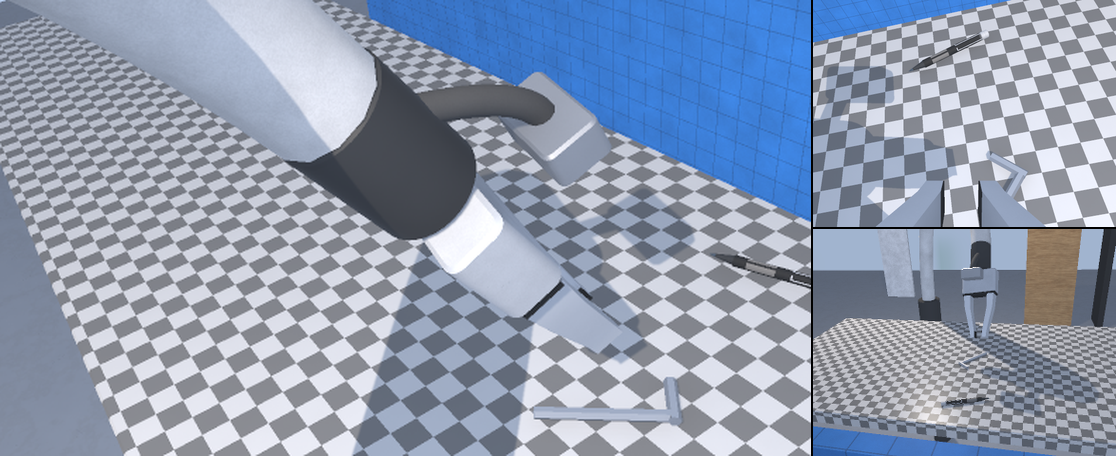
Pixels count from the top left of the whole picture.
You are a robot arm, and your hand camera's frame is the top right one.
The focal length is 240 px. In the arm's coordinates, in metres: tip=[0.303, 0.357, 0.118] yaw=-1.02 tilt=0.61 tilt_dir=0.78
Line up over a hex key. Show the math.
Hex key: at (1010, 190)
Where the gripper would land if lowered vertically: (974, 212)
Error right in the image ≈ 0.030 m
Error up in the image ≈ 0.017 m
Image right, in the arm's axes = (cos(yaw), sin(yaw)) = (cos(-1.02), sin(-1.02)) = (0.523, -0.852)
Image up, in the arm's axes = (-sin(yaw), cos(yaw)) = (0.852, 0.523)
Move = error right × image right + error up × image up = 0.030 × (0.523, -0.852) + 0.017 × (0.852, 0.523) = (0.030, -0.017) m
Goal = tip + move = (0.303, 0.357) + (0.030, -0.017) = (0.333, 0.340) m
Distance to move = √(0.030² + (-0.017)²) = 0.034 m
Lined up before moving (within 0.02 m)? 0.034 ≥ 0.02, so no
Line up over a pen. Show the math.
Pen: at (951, 50)
Where the gripper would land if lowered vertically: (974, 212)
Error right in the image ≈ -0.022 m
Error up in the image ≈ 0.175 m
Image right, in the arm's axes = (cos(yaw), sin(yaw)) = (cos(-1.02), sin(-1.02)) = (0.523, -0.852)
Image up, in the arm's axes = (-sin(yaw), cos(yaw)) = (0.852, 0.523)
Move = error right × image right + error up × image up = -0.022 × (0.523, -0.852) + 0.175 × (0.852, 0.523) = (0.138, 0.110) m
Goal = tip + move = (0.303, 0.357) + (0.138, 0.110) = (0.441, 0.467) m
Distance to move = √(0.138² + 0.110²) = 0.176 m
Lined up before moving (within 0.02 m)? 0.176 ≥ 0.02, so no
